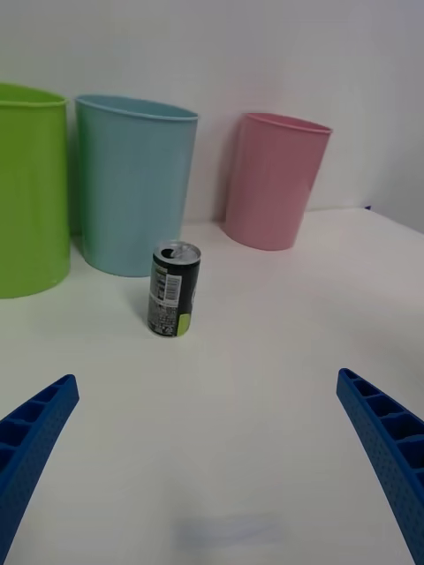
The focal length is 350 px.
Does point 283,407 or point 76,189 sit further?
point 76,189

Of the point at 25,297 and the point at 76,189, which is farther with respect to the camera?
the point at 76,189

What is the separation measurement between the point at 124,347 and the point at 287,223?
1.299ft

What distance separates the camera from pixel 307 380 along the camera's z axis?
38.2cm

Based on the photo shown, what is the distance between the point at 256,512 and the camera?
10.12 inches

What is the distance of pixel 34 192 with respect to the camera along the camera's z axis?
37.7 cm

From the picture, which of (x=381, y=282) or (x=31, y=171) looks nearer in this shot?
(x=31, y=171)

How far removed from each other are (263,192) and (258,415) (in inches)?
15.83

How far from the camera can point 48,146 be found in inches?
14.54

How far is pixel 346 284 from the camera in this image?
592 mm

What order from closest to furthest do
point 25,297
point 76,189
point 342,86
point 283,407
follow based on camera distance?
point 283,407
point 25,297
point 76,189
point 342,86

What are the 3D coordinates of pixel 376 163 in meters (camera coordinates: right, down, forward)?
(0.450, -0.327, 0.935)

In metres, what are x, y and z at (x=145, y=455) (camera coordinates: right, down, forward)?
(-0.053, 0.139, 0.280)

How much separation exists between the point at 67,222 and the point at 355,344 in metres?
0.409

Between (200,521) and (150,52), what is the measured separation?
58.3cm

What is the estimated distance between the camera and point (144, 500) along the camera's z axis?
0.823 feet

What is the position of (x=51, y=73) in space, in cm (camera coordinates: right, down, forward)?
(-21.4, -28.3, 46.2)

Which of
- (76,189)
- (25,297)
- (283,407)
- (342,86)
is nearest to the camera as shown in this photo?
(283,407)

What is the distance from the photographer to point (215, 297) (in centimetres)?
49.9

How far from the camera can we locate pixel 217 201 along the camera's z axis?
2.357 feet

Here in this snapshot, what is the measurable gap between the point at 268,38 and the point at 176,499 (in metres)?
0.684

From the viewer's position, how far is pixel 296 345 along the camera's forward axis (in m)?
0.432

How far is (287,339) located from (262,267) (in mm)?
191
